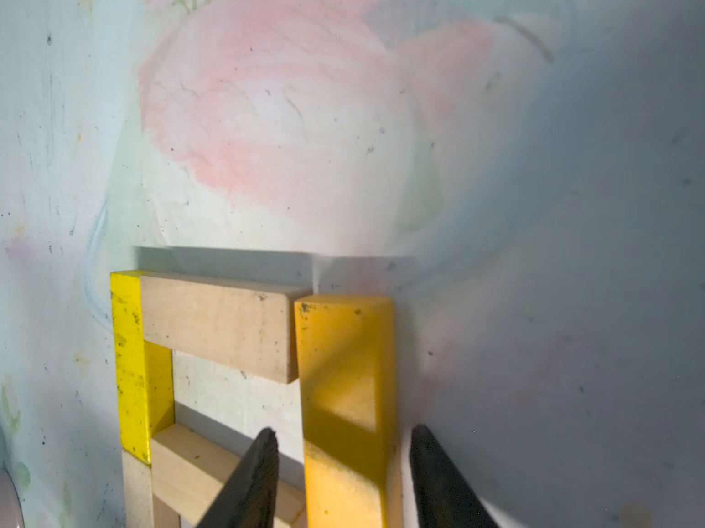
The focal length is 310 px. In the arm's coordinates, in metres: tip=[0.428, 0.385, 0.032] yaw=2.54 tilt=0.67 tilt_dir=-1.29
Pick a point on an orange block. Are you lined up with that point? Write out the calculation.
Orange block: pixel (344, 360)
Going straight down, the gripper lands at: (337, 438)
Gap right in the picture ~ 0.005 m
Gap up in the picture ~ 0.025 m
Picture right, in the arm's axes = (cos(yaw), sin(yaw)) = (cos(2.54), sin(2.54)) = (-0.824, 0.566)
Picture up, in the arm's axes = (-sin(yaw), cos(yaw)) = (-0.566, -0.824)
Move = gap right * picture right + gap up * picture up = 0.005 * (-0.824, 0.566) + 0.025 * (-0.566, -0.824) = (-0.018, -0.018) m
New position = tip + move = (0.428, 0.385) + (-0.018, -0.018) = (0.410, 0.367) m
Length of the move = sqrt((-0.018)**2 + (-0.018)**2) = 0.025 m
Lined up (within 0.02 m)? 0.025 >= 0.02, so no
